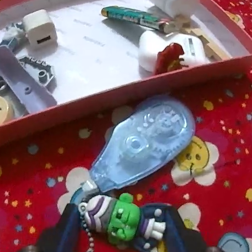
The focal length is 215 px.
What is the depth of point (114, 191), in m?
0.127
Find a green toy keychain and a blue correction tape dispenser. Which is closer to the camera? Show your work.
Green toy keychain: at (124, 224), depth ≈ 10.7 cm
Blue correction tape dispenser: at (146, 144), depth ≈ 13.0 cm
Depths: 10.7 < 13.0
Answer: green toy keychain
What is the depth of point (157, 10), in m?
0.195
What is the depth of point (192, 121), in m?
0.135
